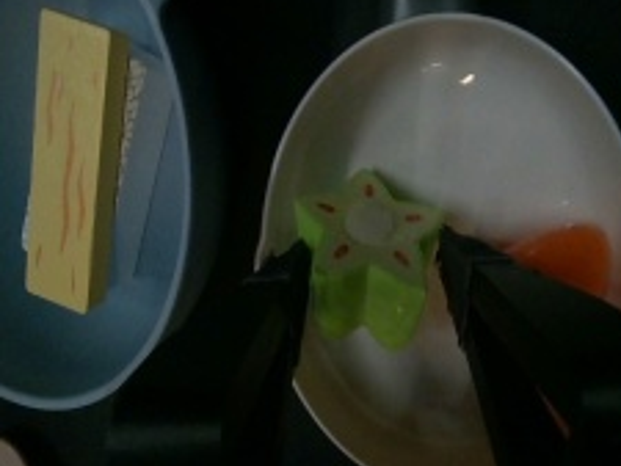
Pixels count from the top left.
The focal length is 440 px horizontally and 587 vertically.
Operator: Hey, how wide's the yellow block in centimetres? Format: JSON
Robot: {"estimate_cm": 2.8}
